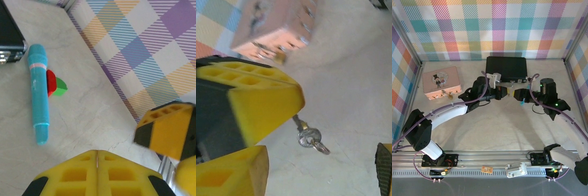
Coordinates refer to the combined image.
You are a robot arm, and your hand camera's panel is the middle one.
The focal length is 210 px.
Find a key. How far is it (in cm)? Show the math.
Location: (309, 137)
Edges: (303, 146), (316, 128)
Size in pixels = sqrt((316 - 303)**2 + (146 - 128)**2) = 22 px
Actual size ~ 1.4 cm
Depth = focal length * actual size / size in pixels = 210 * 1.4 / 22 = 13.4 cm
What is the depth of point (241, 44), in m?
0.569
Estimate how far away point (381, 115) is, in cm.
33.2
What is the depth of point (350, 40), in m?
0.437
